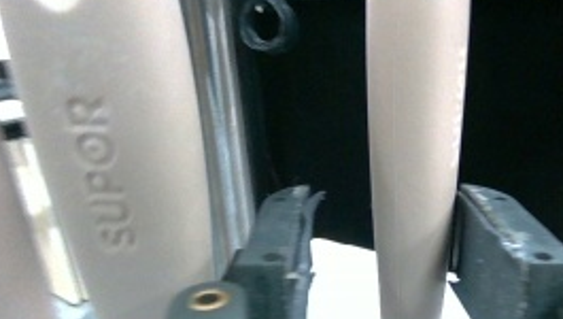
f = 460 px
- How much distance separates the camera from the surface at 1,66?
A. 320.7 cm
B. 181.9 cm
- B
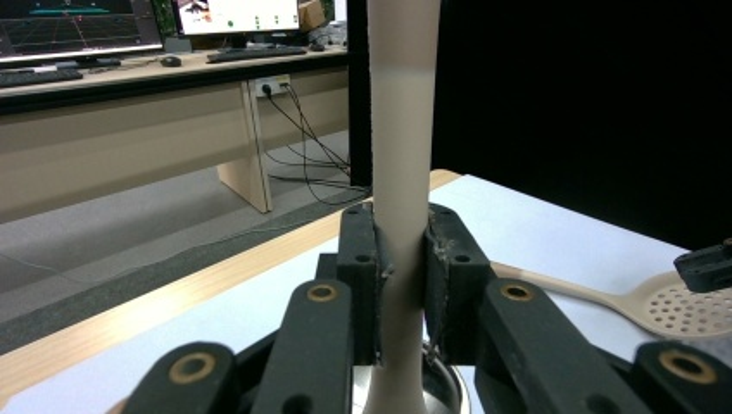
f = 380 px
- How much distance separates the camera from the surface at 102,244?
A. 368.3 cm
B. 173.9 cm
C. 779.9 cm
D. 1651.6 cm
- B
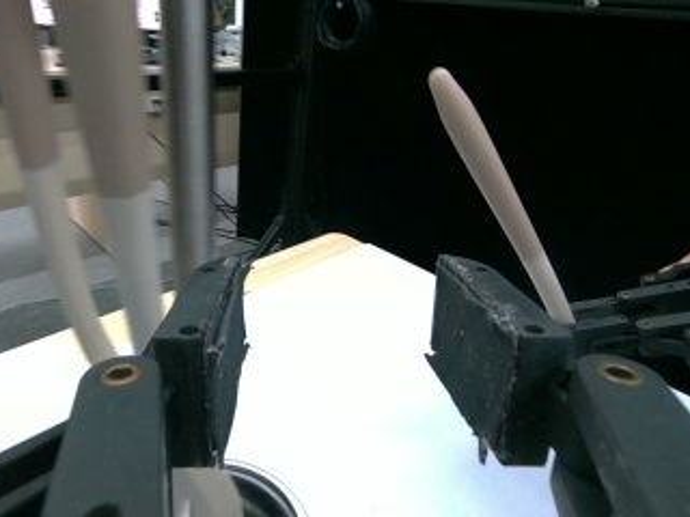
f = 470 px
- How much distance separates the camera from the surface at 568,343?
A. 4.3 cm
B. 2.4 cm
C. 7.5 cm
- C
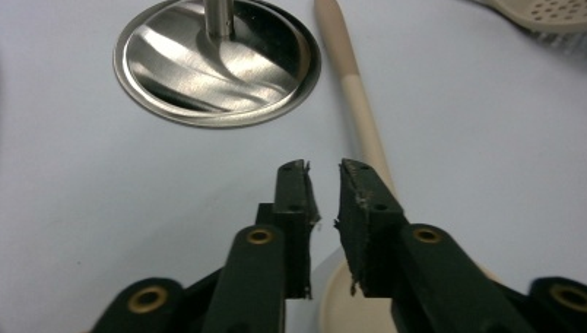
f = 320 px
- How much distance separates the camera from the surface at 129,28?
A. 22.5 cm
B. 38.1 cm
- A
